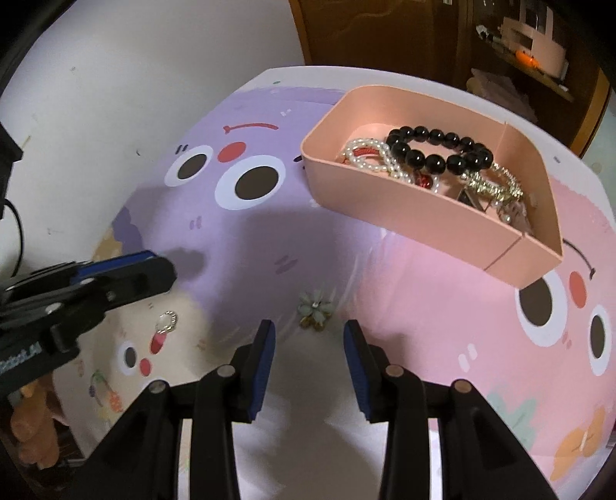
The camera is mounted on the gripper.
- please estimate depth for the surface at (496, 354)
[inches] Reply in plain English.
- The distance from the camera to the surface at (496, 354) comes out to 4.0 in.
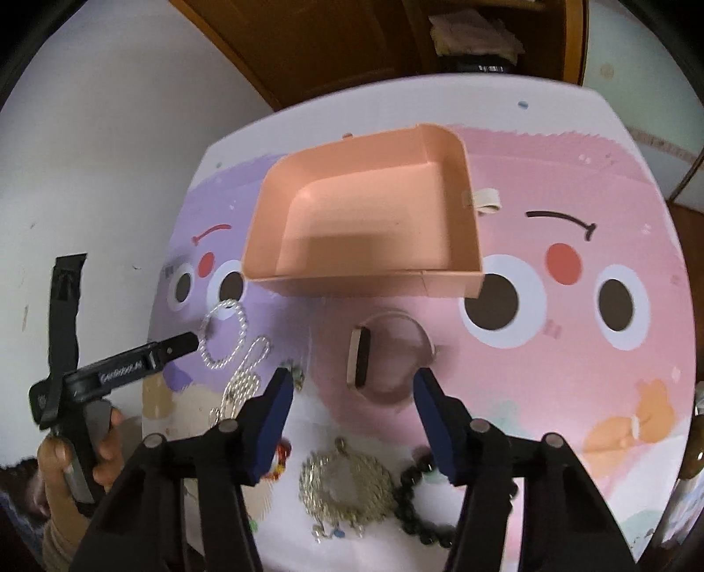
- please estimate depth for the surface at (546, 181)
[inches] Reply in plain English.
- The distance from the camera to the surface at (546, 181) comes out to 6.8 in.
